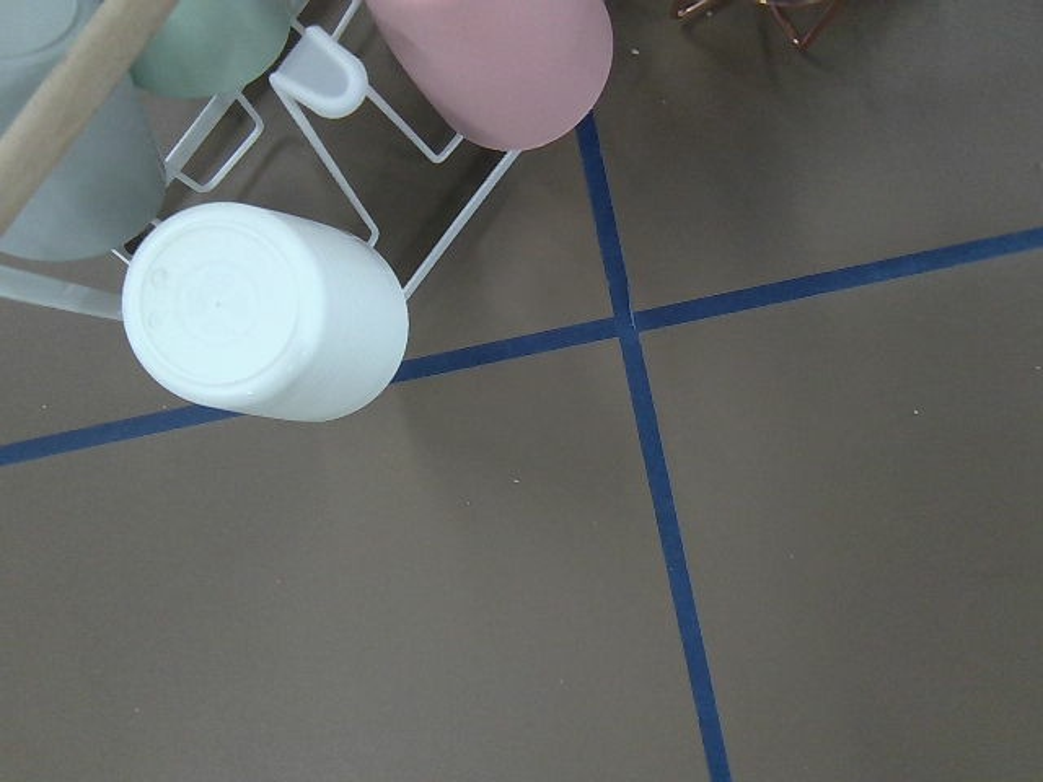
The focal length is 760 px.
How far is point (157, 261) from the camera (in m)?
0.203
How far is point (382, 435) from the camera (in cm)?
36.5
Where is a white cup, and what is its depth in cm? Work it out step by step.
Position in the image: (266, 313)
Edges: (245, 413), (285, 215)
Span in the image = sqrt((285 - 245)^2 + (413 - 215)^2) = 202 px
True span: about 5.7 cm
Distance = focal length * true span / span in the image = 760 * 5.7 / 202 = 21.4 cm
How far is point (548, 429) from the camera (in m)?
0.362
